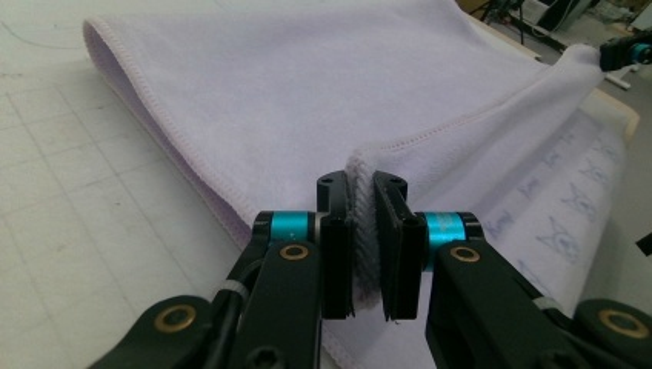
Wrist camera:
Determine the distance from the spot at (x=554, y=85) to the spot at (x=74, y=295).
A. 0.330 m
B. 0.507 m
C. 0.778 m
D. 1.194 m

A

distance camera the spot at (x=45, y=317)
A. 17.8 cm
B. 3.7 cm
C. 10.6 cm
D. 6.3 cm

C

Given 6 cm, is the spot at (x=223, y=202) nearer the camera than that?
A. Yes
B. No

B

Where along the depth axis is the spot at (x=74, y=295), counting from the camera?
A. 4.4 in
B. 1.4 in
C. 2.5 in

A

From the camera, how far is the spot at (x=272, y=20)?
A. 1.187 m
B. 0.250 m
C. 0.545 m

B

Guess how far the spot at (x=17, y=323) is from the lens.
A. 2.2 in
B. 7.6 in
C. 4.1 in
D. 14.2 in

C

